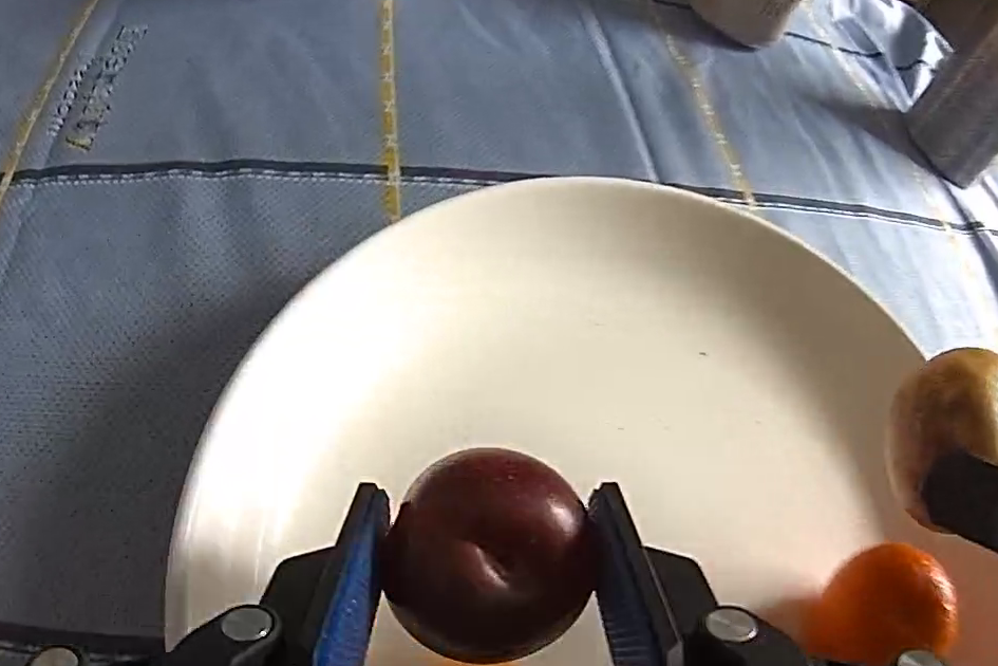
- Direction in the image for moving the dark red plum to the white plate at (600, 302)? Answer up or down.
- Up
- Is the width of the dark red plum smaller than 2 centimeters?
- No
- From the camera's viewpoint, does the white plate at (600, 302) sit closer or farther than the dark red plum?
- Farther
